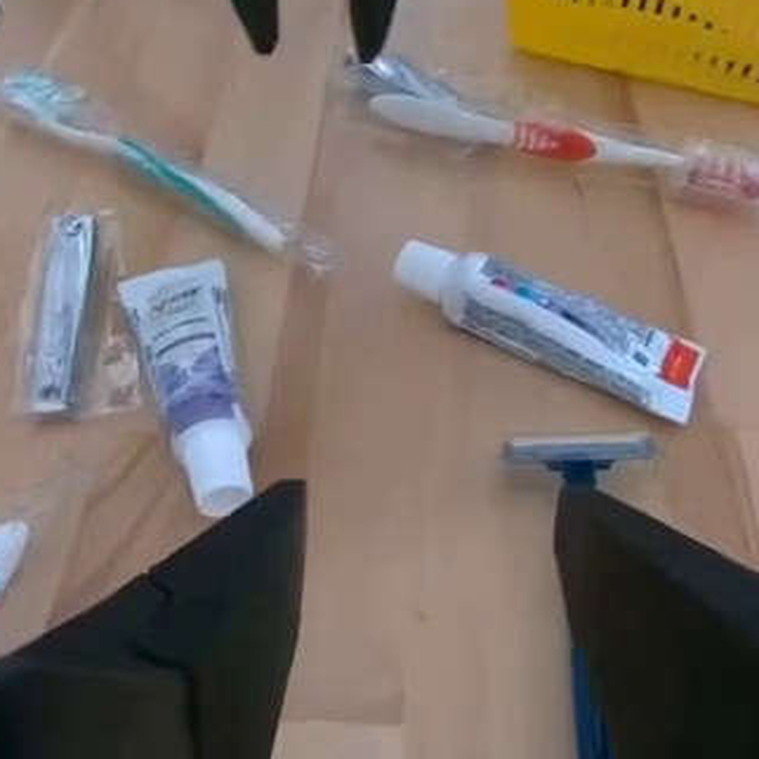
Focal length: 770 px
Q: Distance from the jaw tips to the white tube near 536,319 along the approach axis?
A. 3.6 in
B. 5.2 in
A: B. 5.2 in
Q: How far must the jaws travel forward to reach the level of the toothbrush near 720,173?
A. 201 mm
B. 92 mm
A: A. 201 mm
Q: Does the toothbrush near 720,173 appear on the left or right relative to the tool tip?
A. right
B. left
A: A. right
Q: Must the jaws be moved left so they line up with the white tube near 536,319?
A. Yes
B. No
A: B. No
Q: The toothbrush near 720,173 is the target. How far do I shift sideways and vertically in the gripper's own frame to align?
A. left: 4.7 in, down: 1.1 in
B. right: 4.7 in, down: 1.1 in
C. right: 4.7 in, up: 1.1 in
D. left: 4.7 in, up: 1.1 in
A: C. right: 4.7 in, up: 1.1 in
